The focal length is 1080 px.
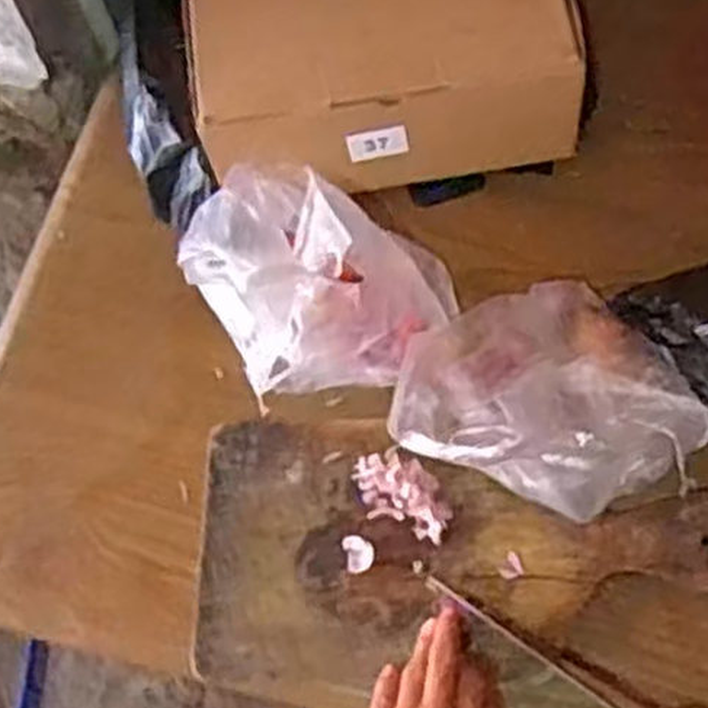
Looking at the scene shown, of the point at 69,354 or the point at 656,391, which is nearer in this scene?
the point at 656,391

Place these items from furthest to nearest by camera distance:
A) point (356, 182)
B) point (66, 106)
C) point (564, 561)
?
point (66, 106) → point (356, 182) → point (564, 561)

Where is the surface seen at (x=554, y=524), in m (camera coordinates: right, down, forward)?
(0.129, 0.109, 0.687)

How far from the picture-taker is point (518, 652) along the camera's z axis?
646 millimetres

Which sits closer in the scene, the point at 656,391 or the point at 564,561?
the point at 656,391

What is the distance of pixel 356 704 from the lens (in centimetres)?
66.6

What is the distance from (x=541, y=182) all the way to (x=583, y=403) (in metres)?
0.25

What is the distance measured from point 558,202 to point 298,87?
0.733ft

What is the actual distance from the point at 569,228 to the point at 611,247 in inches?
1.37

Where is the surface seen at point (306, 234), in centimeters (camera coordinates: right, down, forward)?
(-3.0, -7.6, 68.6)

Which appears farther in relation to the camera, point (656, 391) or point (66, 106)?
point (66, 106)

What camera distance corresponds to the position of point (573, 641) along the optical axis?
0.67 meters

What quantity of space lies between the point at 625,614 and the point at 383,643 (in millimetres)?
154

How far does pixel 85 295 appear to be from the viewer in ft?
2.61

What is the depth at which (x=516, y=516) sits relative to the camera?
0.69m

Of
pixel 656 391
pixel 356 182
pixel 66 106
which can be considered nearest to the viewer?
pixel 656 391

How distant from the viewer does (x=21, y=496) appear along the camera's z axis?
2.455ft

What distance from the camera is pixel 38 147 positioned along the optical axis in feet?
3.16

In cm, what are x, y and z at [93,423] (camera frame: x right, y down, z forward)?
(-18.1, 4.9, 76.2)

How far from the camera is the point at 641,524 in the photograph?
0.68m

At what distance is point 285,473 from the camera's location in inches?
28.34

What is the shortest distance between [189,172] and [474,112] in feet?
0.67

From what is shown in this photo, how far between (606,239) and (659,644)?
302 millimetres
